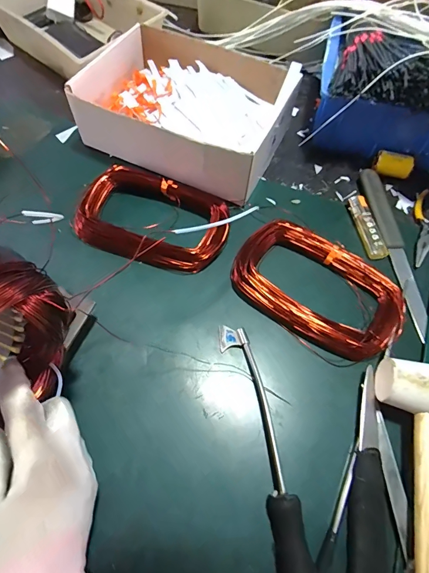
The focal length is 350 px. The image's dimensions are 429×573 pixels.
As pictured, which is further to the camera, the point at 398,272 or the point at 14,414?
the point at 398,272

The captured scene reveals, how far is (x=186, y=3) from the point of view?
2.182ft

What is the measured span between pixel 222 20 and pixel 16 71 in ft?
1.134

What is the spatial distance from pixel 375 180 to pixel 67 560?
496mm

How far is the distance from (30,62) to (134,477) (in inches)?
25.30

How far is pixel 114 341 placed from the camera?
0.350 metres

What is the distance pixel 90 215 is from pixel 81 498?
29.0cm

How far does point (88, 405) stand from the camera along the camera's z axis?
12.66 inches

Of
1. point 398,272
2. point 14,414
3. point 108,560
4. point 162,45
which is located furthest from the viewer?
point 162,45

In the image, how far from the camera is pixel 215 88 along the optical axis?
0.478m

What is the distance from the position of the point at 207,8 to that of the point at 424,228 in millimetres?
494

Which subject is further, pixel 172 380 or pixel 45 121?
pixel 45 121

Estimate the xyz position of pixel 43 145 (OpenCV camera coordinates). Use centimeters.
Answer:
(-23.6, -19.3, 48.3)

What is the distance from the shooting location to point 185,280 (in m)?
0.390

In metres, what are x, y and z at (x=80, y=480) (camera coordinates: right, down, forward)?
(-0.088, 0.127, 0.227)

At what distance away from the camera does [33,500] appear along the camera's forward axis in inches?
7.77

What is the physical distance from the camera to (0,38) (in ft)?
1.893

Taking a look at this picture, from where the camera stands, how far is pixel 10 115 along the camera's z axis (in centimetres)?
50.8

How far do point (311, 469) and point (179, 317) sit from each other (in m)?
0.190

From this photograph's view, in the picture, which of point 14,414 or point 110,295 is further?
point 110,295

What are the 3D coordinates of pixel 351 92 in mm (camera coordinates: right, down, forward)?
(160, -226, 414)

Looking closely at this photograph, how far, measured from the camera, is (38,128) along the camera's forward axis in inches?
19.32

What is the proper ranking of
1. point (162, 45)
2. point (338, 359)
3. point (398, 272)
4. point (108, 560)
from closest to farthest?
point (108, 560)
point (338, 359)
point (398, 272)
point (162, 45)
